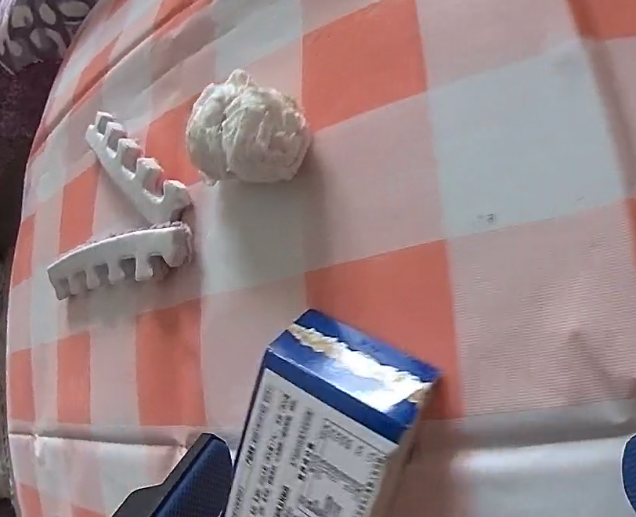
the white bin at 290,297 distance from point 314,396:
white bin not visible
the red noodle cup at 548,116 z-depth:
red noodle cup not found
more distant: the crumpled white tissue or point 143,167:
point 143,167
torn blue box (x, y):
329,468
